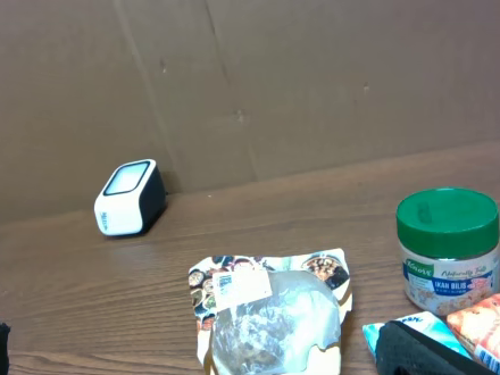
Operator: How far do I shift left or right to line up with the snack bag at pixel [271, 301]?
Robot: 2.1 in to the right
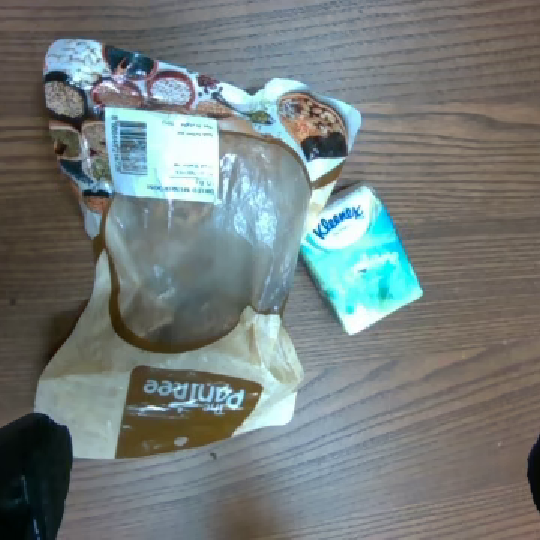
Operator: How far do I shift left or right to line up with the snack bag at pixel [198, 162]?
Robot: 1.7 in to the left
